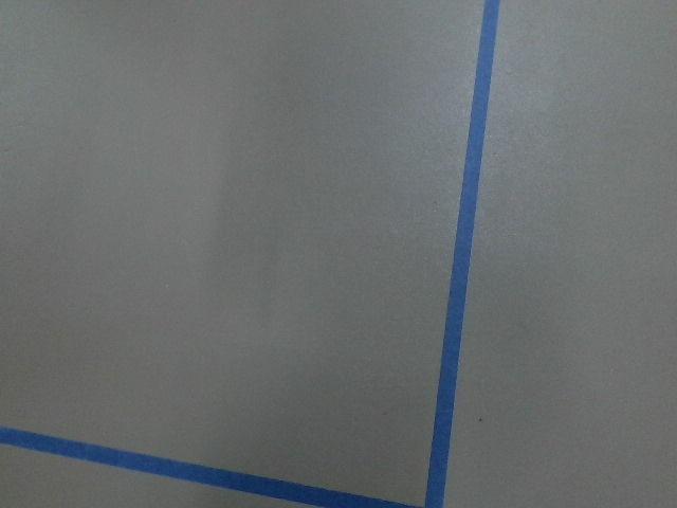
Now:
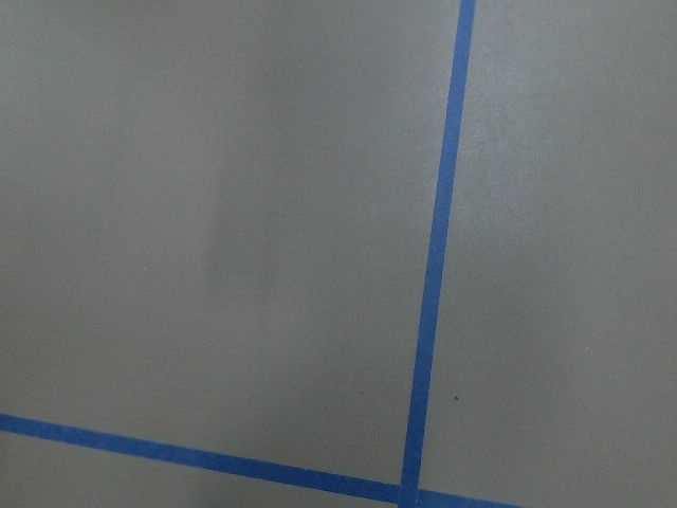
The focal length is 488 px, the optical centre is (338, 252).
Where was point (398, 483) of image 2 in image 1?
[422, 504]
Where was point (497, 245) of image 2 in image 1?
[521, 264]
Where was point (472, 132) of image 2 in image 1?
[495, 151]
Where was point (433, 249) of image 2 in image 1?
[456, 268]
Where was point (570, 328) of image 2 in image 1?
[595, 349]
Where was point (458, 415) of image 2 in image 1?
[482, 436]
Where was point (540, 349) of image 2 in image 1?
[564, 371]
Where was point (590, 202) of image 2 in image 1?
[614, 222]
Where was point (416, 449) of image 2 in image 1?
[440, 470]
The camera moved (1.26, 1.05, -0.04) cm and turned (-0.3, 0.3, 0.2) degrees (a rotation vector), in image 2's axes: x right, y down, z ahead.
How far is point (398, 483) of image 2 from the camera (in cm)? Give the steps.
Same point in image 1: (422, 504)
Lens distortion: small
With the camera's turn undone = (422, 504) rotated by (0.3, -0.3, -0.2) degrees = (420, 500)
Disparity in x = 420 - 398 = 22 px
Pixels from centre = 420 - 338 = 82 px
Depth = (focal length * move right - pixels from centre * move ahead) / disparity = (488 * 1.26 - 82 * (-0.04)) / 22 = (614.88 - (-3.28)) / 22 = 618.16 / 22 = 28.1 cm
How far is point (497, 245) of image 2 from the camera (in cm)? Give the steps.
Same point in image 1: (521, 264)
Lens distortion: small
With the camera's turn undone = (521, 264) rotated by (0.3, -0.3, -0.2) degrees = (518, 261)
Disparity in x = 518 - 497 = 21 px
Pixels from centre = 518 - 338 = 180 px
Depth = (focal length * move right - pixels from centre * move ahead) / disparity = (488 * 1.26 - 180 * (-0.04)) / 21 = (614.88 - (-7.2)) / 21 = 622.08 / 21 = 29.6 cm
